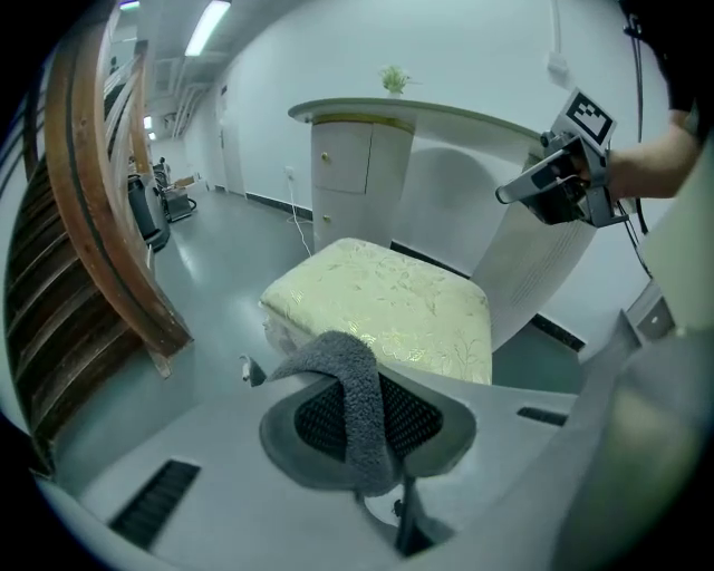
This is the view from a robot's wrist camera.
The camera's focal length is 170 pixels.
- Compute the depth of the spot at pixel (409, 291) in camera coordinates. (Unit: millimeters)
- Around 248 millimeters
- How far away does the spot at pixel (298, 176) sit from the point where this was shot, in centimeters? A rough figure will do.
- Around 131 centimeters
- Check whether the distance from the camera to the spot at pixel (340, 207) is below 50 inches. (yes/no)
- Yes
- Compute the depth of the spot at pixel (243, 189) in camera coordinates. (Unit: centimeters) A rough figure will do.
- Around 199 centimeters
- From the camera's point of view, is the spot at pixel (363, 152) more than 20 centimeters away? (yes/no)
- Yes
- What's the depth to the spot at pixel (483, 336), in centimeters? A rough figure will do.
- Around 20 centimeters
